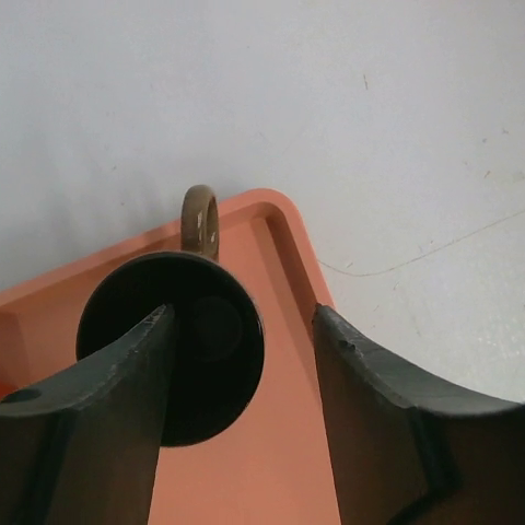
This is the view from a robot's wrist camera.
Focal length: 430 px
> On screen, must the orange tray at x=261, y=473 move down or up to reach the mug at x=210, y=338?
Up.
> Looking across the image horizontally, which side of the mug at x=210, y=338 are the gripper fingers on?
Right.
